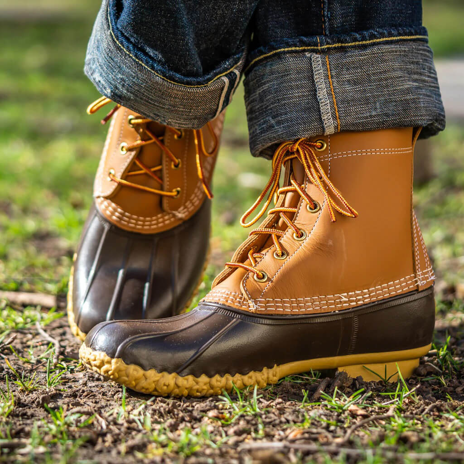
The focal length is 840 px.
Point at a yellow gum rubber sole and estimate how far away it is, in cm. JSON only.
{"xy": [248, 379], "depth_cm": 67.8}
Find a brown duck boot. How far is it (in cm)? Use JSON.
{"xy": [300, 281], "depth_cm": 68.6}
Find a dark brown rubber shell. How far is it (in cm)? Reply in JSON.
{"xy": [266, 337], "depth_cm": 67.9}
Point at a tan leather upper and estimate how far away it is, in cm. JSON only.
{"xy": [343, 241], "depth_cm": 68.7}
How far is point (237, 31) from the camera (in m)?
0.692
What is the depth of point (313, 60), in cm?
67.5
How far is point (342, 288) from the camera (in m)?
0.689
